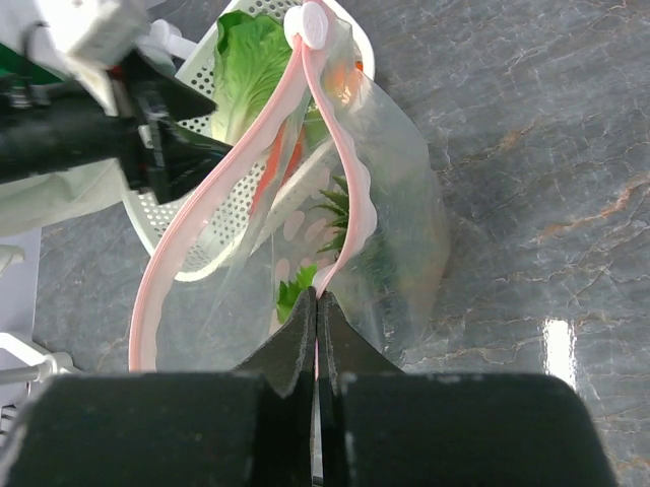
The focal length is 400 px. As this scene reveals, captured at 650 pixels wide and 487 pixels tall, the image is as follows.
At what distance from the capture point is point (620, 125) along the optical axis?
1.178 feet

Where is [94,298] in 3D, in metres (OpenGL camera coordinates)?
(-0.391, -0.093, -0.674)

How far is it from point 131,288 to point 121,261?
5.4 centimetres

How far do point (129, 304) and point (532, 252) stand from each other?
57.8 centimetres

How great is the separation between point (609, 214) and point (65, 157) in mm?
446

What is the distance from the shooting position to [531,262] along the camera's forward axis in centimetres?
38.1

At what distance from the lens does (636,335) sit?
0.338 m

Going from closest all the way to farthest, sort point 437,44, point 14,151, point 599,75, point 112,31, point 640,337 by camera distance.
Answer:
1. point 112,31
2. point 14,151
3. point 640,337
4. point 599,75
5. point 437,44

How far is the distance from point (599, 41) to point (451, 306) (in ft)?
0.955

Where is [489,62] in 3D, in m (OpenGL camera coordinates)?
(0.176, 0.193, -0.418)

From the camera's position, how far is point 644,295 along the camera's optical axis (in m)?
0.339

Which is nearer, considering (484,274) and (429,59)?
(484,274)

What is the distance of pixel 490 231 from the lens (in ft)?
1.314

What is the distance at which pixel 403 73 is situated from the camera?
0.460 metres

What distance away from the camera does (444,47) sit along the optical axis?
441mm

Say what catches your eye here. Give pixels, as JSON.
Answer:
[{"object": "zip-top bag", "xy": [396, 203]}, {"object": "pink zipper", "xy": [168, 264]}]

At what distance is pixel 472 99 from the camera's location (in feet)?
1.382

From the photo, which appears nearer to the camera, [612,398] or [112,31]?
[112,31]
